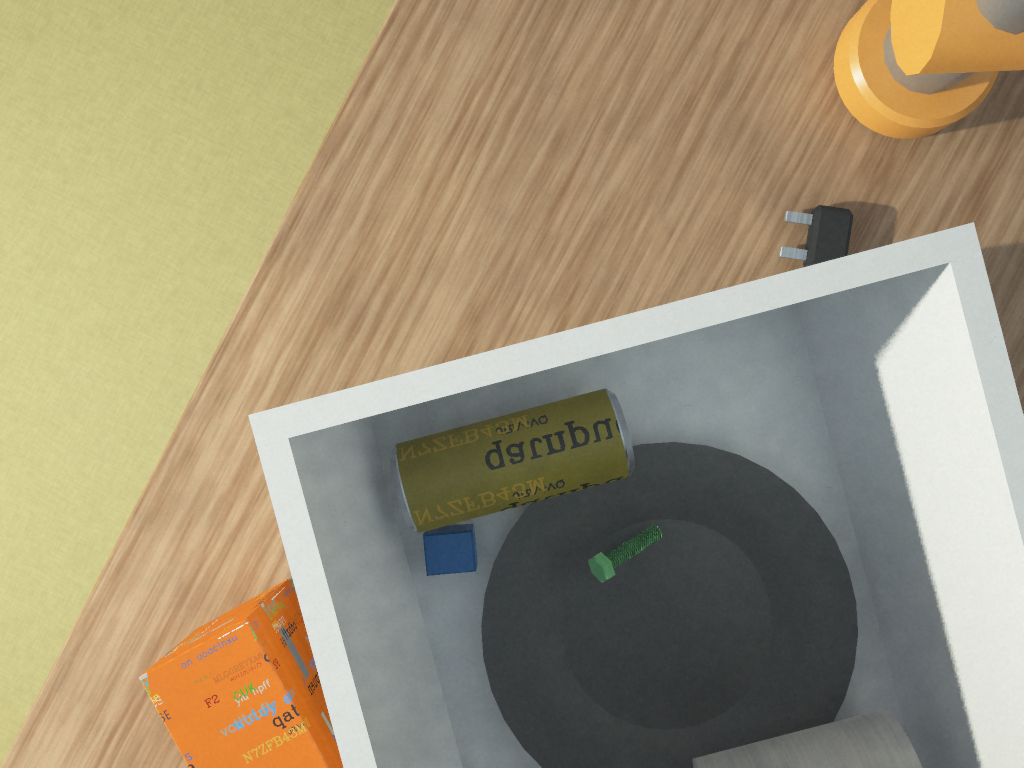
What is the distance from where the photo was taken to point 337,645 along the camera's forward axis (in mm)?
394

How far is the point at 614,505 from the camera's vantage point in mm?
601

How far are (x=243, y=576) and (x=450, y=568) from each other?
0.135 metres

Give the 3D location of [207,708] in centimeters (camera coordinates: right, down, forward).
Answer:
(-16.1, 17.1, 51.7)

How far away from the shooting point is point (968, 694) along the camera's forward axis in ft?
1.621

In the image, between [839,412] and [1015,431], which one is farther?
[839,412]

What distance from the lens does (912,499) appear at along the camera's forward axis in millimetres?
500

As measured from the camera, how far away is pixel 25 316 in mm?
1551

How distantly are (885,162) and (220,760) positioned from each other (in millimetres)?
521

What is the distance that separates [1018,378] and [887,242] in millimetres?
118

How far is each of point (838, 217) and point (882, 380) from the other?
14.0 centimetres

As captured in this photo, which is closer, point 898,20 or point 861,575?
point 898,20

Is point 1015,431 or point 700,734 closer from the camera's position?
point 1015,431

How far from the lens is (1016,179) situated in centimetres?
61.1

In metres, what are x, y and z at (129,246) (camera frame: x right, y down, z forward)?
(-0.604, -0.217, 1.549)

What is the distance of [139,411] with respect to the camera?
1553 mm

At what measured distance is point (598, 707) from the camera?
0.608 metres

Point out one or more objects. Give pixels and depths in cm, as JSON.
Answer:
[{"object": "charger", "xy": [821, 234], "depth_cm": 59.5}, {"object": "can", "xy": [512, 460], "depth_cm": 54.3}]
